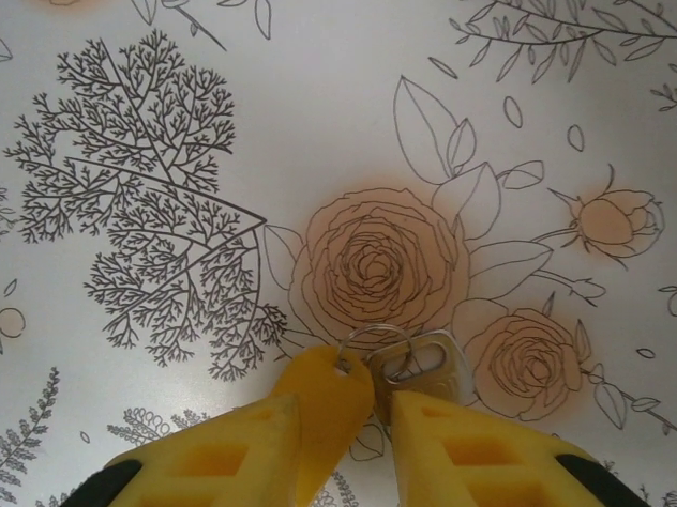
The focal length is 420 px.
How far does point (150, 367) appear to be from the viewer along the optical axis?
10.2cm

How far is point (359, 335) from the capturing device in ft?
0.326

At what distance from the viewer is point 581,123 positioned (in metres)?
0.095

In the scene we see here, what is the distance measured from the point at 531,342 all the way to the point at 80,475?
11.6 cm

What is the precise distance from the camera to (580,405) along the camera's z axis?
9.9 centimetres

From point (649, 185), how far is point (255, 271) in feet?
0.307

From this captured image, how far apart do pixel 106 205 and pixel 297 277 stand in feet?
0.160

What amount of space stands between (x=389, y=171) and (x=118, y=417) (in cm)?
8.9

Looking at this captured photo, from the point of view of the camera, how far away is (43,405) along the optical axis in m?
0.103

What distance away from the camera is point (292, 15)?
9.5 cm

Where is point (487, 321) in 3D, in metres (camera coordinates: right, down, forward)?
(0.035, 0.016, 0.098)

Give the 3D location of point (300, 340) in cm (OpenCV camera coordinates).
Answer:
(-0.9, 2.1, 10.0)

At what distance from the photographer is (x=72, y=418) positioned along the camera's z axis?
0.103m

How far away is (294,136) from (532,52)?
0.058 metres

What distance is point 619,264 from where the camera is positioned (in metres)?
0.096

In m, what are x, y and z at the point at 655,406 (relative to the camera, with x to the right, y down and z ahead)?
(0.075, 0.037, 0.098)

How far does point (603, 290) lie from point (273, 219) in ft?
0.259

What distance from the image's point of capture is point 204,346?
0.331 ft
